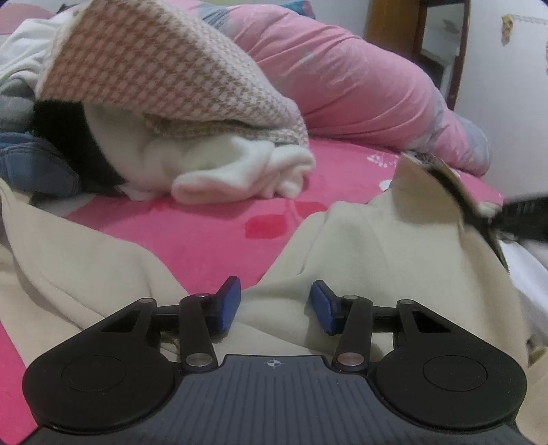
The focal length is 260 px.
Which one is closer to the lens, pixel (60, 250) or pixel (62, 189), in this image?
pixel (60, 250)
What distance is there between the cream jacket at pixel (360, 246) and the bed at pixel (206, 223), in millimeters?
147 millimetres
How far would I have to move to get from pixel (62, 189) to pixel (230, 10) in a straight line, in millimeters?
440 millimetres
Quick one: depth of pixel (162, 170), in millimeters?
258 millimetres
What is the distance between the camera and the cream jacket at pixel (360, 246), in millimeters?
189 millimetres
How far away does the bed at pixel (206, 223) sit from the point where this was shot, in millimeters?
248 millimetres
